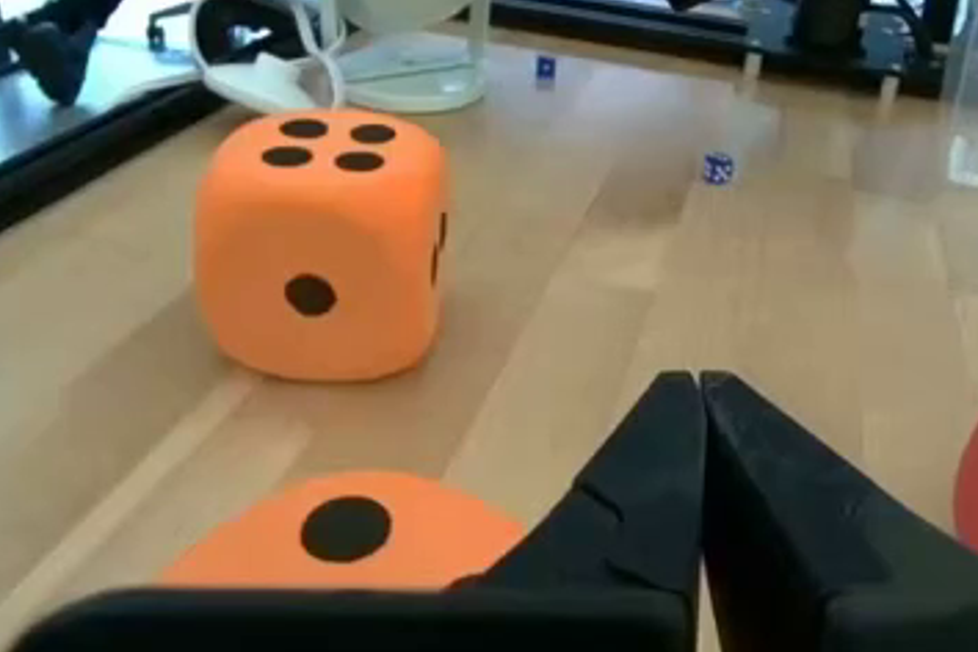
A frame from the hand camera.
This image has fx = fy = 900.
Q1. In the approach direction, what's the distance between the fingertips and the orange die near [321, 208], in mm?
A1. 238 millimetres.

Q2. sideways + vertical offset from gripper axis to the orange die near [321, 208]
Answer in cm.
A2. Left 12.1 centimetres; down 4.6 centimetres.

